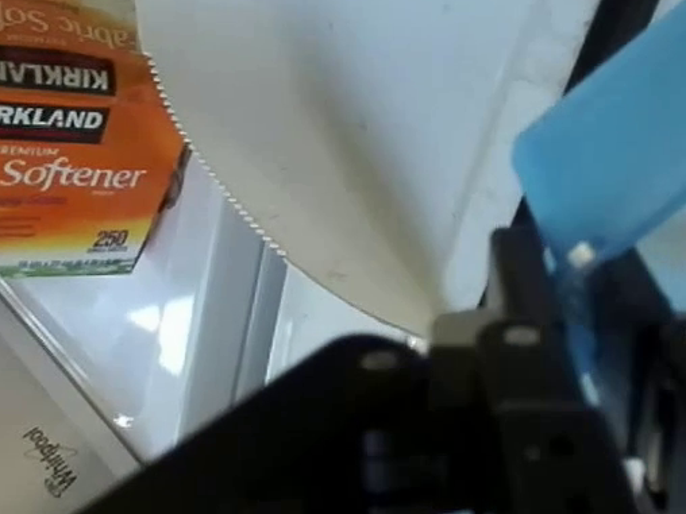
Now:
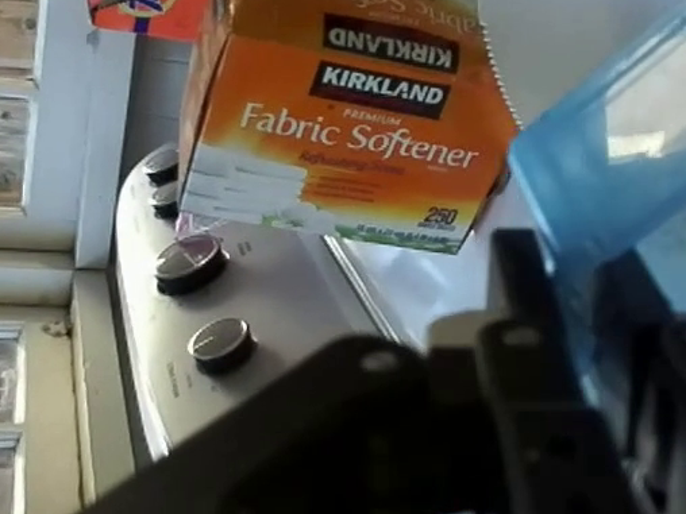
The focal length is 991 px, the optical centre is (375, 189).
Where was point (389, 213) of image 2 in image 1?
[53, 245]
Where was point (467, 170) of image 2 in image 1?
[135, 190]
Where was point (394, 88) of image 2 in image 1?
[48, 117]
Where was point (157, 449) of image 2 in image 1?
out of view
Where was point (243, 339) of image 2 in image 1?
out of view
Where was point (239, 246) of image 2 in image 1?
out of view
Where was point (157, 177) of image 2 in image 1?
out of view
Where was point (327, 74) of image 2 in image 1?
out of view
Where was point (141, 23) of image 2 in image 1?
out of view
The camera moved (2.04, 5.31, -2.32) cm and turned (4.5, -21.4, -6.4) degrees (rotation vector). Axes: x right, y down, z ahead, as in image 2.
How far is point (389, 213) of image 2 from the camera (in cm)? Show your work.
Same point in image 1: (53, 245)
Lens distortion: small
Without the rotation = (53, 245) rotated by (-4.5, 21.4, 6.4) degrees = (424, 305)
Disparity in y = 305 - 213 = 92 px
Pixels from centre = 305 - 189 = 116 px
Depth = (focal length · move down - pixels from centre · move ahead) / disparity = (991 · 5.31 - 116 · (-2.32)) / 92 = (5262.21 - (-269.12)) / 92 = 5531.33 / 92 = 60.1 cm
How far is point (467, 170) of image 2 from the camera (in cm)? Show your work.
Same point in image 1: (135, 190)
Lens distortion: small
Without the rotation = (135, 190) rotated by (-4.5, 21.4, 6.4) degrees = (507, 262)
Disparity in y = 262 - 170 = 92 px
Pixels from centre = 262 - 189 = 73 px
Depth = (focal length · move down - pixels from centre · move ahead) / disparity = (991 · 5.31 - 73 · (-2.32)) / 92 = (5262.21 - (-169.36)) / 92 = 5431.57 / 92 = 59.0 cm
